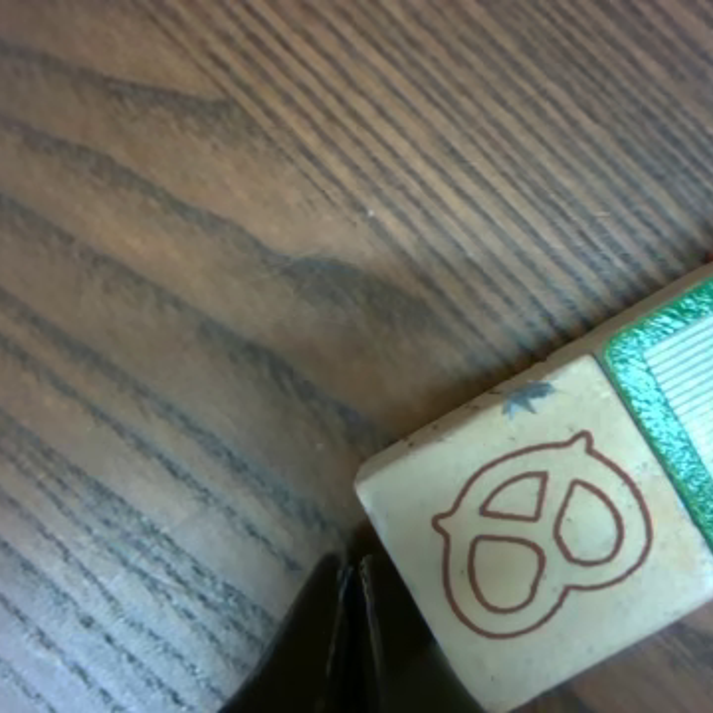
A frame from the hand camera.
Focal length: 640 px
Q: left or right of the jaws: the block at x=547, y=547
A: Right.
